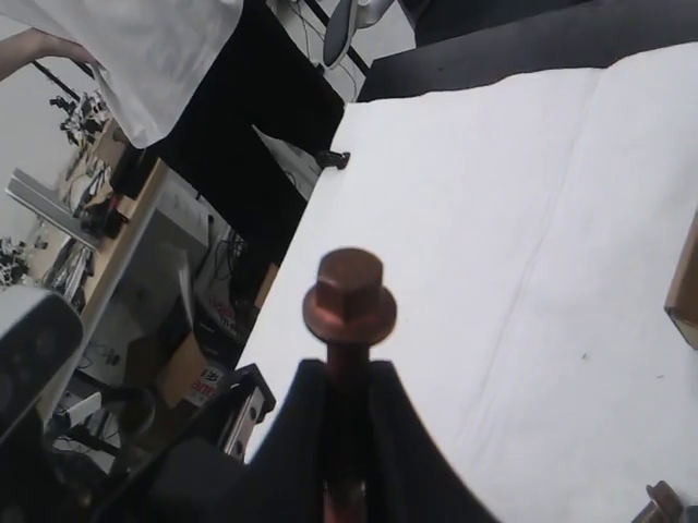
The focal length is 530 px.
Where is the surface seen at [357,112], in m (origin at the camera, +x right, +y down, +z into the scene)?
(0.002, -0.174, 0.745)

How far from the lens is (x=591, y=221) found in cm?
38.4

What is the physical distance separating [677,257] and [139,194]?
123.5 centimetres

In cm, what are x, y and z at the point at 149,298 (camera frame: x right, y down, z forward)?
(-65.6, 19.1, 172.8)

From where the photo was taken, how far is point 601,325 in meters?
0.34

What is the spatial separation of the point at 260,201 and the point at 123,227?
321 mm

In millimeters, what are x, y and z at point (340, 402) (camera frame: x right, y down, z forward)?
(-3, 33, 109)

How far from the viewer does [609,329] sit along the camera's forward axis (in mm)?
337

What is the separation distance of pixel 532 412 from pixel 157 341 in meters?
1.39

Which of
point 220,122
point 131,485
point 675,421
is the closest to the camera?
point 131,485

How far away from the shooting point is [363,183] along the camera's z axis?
0.64 m

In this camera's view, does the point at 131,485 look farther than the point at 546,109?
No

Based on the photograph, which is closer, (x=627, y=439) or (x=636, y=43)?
(x=627, y=439)

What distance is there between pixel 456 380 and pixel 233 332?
1.29 meters

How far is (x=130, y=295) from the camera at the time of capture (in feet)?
5.57

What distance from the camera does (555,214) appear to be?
1.349 ft

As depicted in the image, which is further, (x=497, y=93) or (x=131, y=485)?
(x=497, y=93)

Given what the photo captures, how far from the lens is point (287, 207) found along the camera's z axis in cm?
134.8

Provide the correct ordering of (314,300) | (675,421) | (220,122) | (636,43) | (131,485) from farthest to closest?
(220,122)
(636,43)
(675,421)
(131,485)
(314,300)

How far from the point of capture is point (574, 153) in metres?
0.43

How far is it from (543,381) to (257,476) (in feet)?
1.01

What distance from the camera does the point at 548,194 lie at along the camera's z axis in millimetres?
426

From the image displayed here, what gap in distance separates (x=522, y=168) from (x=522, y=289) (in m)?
0.12
